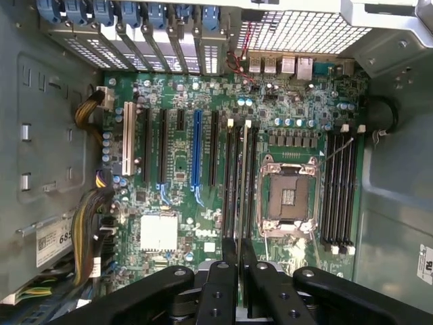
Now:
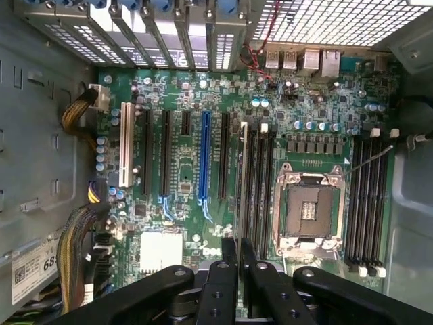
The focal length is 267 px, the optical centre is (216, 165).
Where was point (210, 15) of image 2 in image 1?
[197, 31]
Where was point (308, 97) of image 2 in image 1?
[287, 97]
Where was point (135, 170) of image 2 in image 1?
[136, 161]
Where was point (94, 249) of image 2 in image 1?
[100, 230]
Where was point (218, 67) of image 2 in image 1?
[208, 71]
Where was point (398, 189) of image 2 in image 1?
[367, 178]
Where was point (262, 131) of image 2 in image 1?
[246, 126]
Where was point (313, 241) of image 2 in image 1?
[292, 223]
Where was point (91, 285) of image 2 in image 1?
[99, 258]
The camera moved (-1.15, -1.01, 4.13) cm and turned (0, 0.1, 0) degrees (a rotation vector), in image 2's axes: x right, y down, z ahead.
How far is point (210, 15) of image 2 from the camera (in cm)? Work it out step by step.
In image 1: (197, 31)
Lens distortion: small
With the camera's turn undone = (197, 31) rotated by (0, -0.1, 0) degrees = (197, 31)
Parallax in y = 31 - 15 = 16 px
Pixels from centre = 31 - 165 = -134 px
Depth = (focal length * move down - pixels from centre * move ahead) / parallax = (267 * (-1.01) - (-134) * 4.13) / 16 = (-269.67 - (-553.42)) / 16 = 283.75 / 16 = 17.7 cm
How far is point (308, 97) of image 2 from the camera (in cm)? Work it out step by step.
In image 1: (287, 97)
Lens distortion: small
With the camera's turn undone = (287, 97) rotated by (0, -0.1, 0) degrees = (287, 97)
Parallax in x = 287 - 308 = -21 px
Pixels from centre = 287 - 216 = 71 px
Depth = (focal length * move right - pixels from centre * move ahead) / parallax = (267 * (-1.15) - 71 * 4.13) / (-21) = (-307.05 - 293.23) / (-21) = -600.28 / (-21) = 28.6 cm
